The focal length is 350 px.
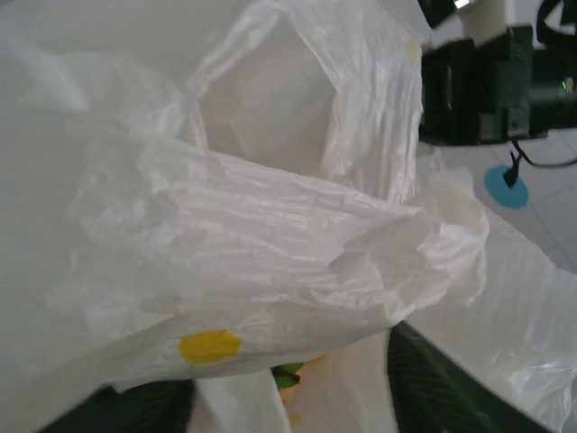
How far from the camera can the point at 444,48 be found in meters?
0.22

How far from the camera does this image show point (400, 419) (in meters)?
0.08

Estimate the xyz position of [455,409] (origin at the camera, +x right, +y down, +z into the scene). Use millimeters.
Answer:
(28, 31, 57)

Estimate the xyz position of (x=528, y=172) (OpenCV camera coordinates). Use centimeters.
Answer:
(38.2, -7.2, 55.3)

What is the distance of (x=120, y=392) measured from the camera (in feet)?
0.20

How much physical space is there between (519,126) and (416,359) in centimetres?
18.6

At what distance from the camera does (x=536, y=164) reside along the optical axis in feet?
1.76

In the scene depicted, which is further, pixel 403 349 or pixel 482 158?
pixel 482 158

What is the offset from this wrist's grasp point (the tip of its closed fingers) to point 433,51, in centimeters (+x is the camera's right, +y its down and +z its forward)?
(9.3, -14.0, 13.1)

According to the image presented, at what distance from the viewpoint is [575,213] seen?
1.802 feet

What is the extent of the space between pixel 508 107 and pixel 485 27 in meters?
0.07

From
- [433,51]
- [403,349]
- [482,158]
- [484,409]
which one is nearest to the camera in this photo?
[484,409]

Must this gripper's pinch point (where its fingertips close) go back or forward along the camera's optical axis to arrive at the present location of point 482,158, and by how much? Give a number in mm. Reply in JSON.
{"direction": "forward", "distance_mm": 476}

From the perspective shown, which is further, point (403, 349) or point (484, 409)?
point (403, 349)

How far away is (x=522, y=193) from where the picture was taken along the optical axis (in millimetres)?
568

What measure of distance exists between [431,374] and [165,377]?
0.173ft

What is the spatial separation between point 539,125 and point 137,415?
278 mm

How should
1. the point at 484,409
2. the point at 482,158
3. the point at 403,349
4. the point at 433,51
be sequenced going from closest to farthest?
1. the point at 484,409
2. the point at 403,349
3. the point at 433,51
4. the point at 482,158

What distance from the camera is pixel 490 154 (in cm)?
56.5

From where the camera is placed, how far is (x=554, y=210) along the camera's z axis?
560mm

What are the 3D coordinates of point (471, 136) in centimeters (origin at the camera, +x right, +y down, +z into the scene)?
(11.2, -5.0, 21.4)

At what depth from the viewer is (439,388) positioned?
0.06m

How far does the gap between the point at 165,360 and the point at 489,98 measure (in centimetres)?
21.8

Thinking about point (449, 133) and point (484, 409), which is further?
point (449, 133)

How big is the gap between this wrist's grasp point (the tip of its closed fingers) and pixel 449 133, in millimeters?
189

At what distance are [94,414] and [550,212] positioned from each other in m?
0.68
